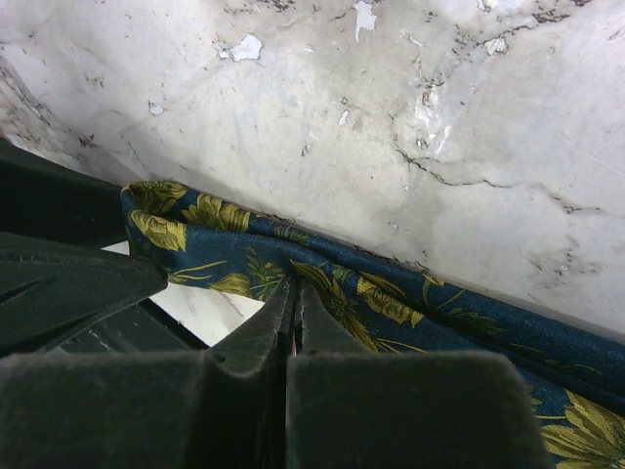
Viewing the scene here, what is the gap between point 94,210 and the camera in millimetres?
168

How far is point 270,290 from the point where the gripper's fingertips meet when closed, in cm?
1.3

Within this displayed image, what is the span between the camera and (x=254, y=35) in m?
0.12

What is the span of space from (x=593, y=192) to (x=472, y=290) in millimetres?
43

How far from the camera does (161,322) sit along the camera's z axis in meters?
0.23

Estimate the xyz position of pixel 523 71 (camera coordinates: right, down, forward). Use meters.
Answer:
(0.050, -0.040, 0.091)

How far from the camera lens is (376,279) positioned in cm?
12.9

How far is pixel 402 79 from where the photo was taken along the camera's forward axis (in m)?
0.10

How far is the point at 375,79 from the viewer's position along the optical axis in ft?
0.36

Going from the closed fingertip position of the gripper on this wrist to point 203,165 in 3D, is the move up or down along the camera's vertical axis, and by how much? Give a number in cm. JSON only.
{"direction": "up", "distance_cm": 4.9}

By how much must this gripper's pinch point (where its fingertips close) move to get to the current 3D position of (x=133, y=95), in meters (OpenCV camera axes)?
(-0.071, -0.079, 0.010)

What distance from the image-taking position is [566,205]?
3.85 inches

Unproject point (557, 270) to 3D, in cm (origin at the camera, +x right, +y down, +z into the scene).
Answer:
(6.7, 0.9, 10.5)

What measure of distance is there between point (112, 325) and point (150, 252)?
0.14 meters

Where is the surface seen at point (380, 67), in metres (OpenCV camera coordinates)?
(0.018, -0.047, 0.107)

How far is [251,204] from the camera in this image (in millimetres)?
152

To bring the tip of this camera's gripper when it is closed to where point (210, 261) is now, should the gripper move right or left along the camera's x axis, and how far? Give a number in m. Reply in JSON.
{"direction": "left", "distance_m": 0.035}

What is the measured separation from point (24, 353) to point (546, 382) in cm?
17.1

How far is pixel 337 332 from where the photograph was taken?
0.296 feet

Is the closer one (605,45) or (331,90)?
(605,45)

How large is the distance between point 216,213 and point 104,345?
185 mm

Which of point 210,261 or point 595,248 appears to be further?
point 210,261

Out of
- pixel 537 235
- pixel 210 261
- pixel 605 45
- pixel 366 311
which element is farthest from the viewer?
pixel 210 261

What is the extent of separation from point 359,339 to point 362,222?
4.1cm

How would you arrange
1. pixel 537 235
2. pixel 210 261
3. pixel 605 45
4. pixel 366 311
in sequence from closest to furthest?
pixel 605 45, pixel 537 235, pixel 366 311, pixel 210 261

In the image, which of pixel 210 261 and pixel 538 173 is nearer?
pixel 538 173

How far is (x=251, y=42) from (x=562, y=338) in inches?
5.09
